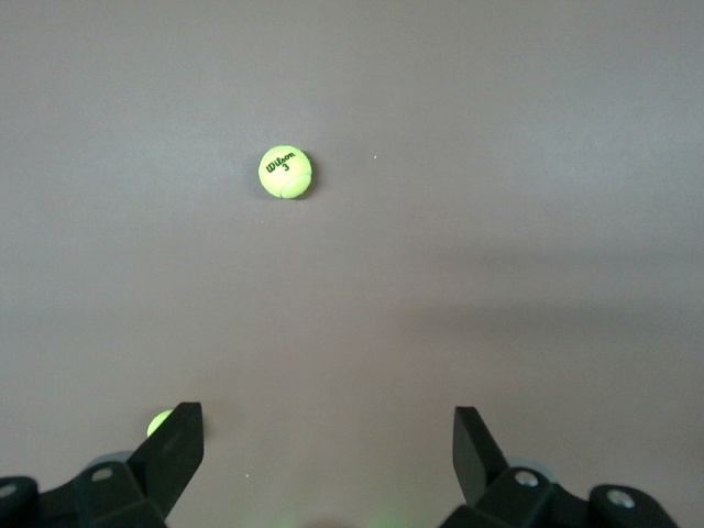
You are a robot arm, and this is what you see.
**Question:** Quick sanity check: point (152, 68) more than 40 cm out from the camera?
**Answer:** Yes.

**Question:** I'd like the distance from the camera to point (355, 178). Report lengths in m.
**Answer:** 0.596 m.

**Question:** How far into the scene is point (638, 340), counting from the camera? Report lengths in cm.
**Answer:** 62.6 cm.

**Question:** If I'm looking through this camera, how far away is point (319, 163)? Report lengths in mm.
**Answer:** 594 mm.

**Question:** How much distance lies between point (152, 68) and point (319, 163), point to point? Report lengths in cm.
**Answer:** 26.1 cm.

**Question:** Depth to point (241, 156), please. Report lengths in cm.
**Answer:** 59.4 cm.

